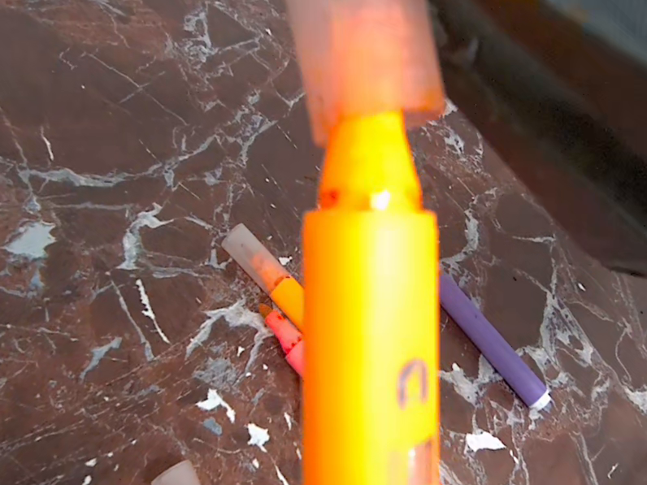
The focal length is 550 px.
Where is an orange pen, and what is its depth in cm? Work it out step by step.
Pixel: (368, 438)
Endpoints: (303, 417), (439, 417)
Span in the image = 439 - 303 = 136 px
Actual span: about 1.5 cm
Depth = focal length * actual span / span in the image = 550 * 1.5 / 136 = 6.1 cm
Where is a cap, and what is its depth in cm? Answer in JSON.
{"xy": [354, 15], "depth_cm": 6.2}
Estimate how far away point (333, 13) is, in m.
0.062
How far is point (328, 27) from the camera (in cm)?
6.3
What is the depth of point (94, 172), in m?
0.271
